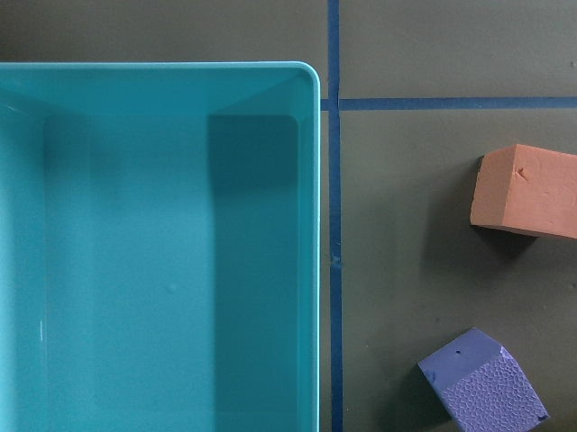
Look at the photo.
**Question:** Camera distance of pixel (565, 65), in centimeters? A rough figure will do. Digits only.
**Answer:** 36

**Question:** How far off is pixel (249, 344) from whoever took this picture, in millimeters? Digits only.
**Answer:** 364

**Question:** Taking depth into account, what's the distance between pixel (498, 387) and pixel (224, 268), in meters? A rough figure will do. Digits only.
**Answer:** 0.23

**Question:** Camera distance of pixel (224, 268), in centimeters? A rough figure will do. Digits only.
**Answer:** 36

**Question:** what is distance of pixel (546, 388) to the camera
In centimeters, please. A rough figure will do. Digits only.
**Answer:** 37

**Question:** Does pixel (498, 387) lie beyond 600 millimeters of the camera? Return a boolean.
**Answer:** False

